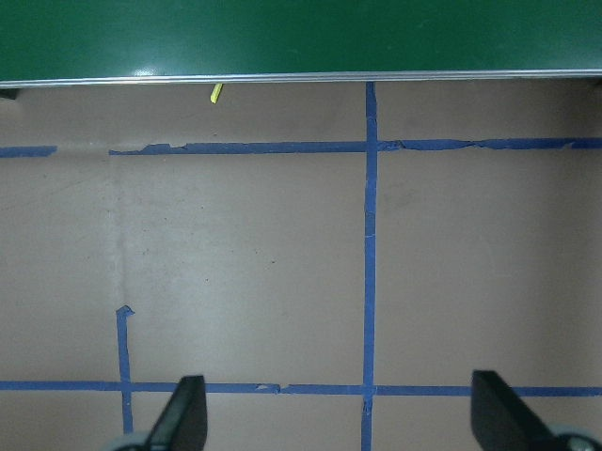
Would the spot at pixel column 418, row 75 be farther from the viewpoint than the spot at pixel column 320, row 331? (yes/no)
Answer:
No
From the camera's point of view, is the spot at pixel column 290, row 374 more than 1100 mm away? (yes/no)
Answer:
No
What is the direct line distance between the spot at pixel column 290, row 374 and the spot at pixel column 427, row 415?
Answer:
145 mm
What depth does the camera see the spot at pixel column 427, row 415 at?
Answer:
441 mm
